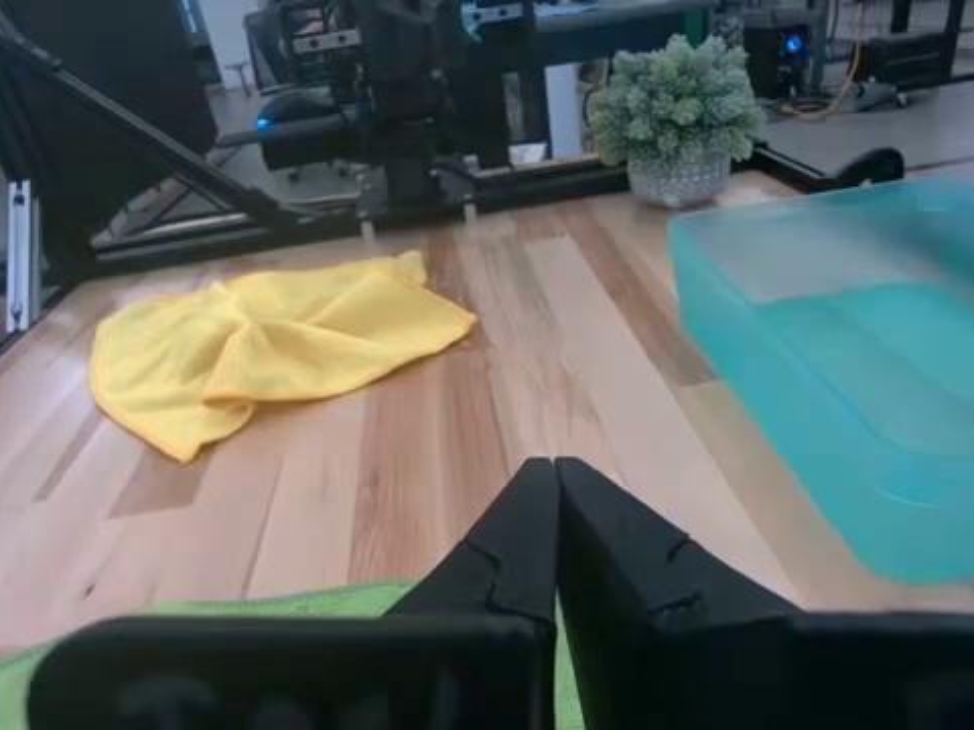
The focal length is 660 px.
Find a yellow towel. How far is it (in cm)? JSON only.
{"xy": [289, 335], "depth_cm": 43.6}
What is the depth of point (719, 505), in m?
0.293
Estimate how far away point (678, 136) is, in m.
0.572
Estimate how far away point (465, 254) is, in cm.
60.4
